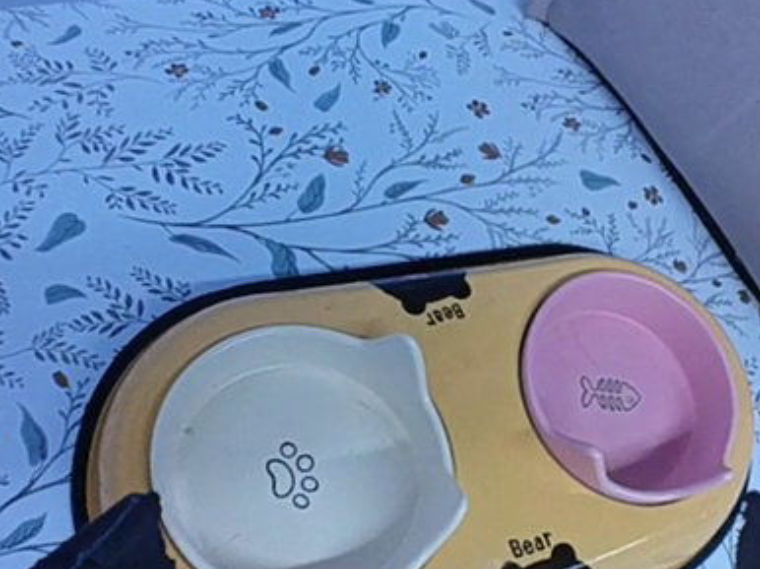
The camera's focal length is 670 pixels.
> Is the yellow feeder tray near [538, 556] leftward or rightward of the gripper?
Right!
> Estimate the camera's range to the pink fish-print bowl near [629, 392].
The depth is 0.349 m.
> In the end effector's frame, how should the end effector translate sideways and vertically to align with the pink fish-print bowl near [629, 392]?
Move the gripper 0.097 m to the right and 0.157 m down.
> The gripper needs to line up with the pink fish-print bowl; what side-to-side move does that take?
Should be 0.097 m to the right.
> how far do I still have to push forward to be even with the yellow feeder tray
0.106 m forward.
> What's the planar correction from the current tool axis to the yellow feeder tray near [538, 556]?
In the tool frame, pointing the fingers straight at the yellow feeder tray near [538, 556] calls for a shift of 0.037 m to the right and 0.161 m down.
